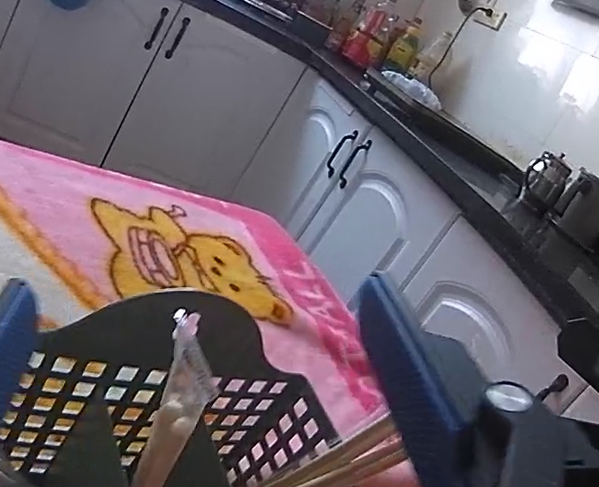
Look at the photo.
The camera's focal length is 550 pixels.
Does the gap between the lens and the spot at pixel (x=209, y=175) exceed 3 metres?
No.
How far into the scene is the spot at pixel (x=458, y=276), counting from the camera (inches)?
Roughly 34.3 inches.
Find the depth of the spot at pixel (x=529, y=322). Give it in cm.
Roughly 72.8 centimetres.
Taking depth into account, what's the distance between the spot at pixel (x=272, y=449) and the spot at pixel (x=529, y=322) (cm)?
Roughly 55.5 centimetres.
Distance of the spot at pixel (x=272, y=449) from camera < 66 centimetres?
Yes.
